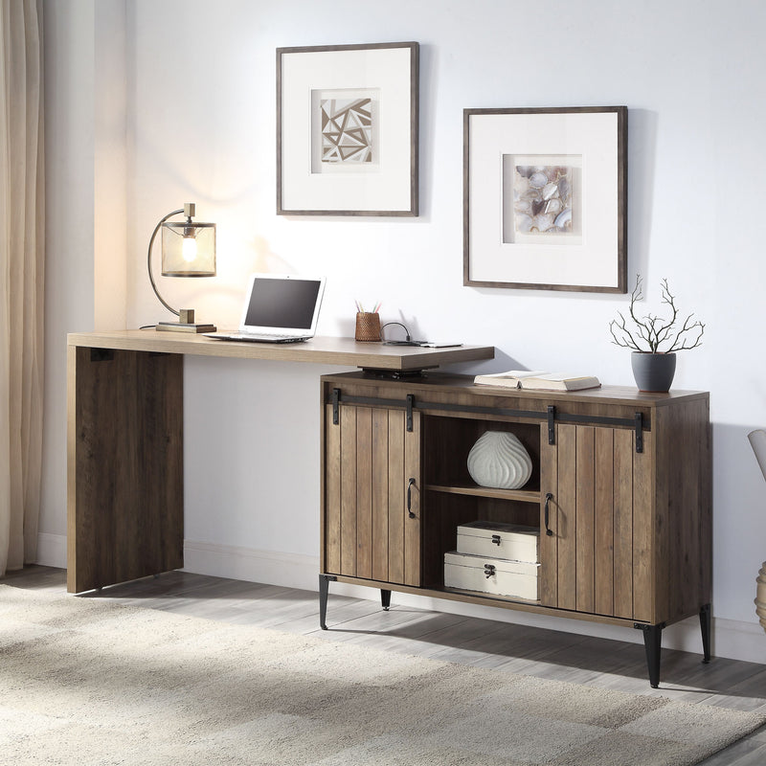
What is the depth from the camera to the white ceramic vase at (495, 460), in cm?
648.0
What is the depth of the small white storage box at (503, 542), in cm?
652.4
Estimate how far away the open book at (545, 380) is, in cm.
627.8
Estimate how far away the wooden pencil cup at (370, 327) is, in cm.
722.1
